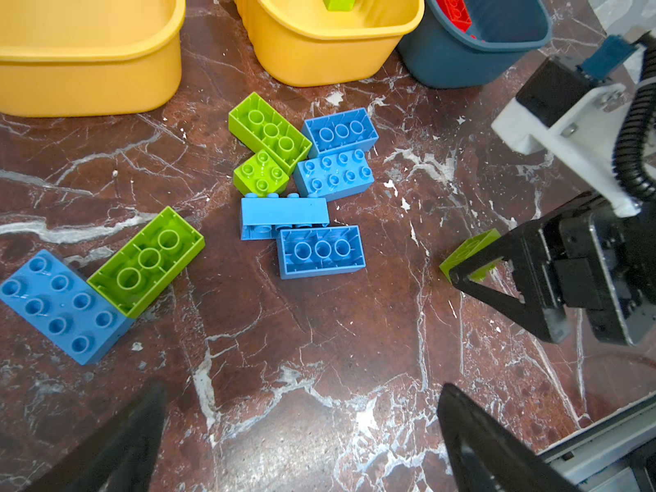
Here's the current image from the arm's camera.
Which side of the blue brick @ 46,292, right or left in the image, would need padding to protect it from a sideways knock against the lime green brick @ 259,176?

right

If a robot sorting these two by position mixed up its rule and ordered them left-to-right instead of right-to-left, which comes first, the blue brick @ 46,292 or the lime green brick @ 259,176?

the blue brick

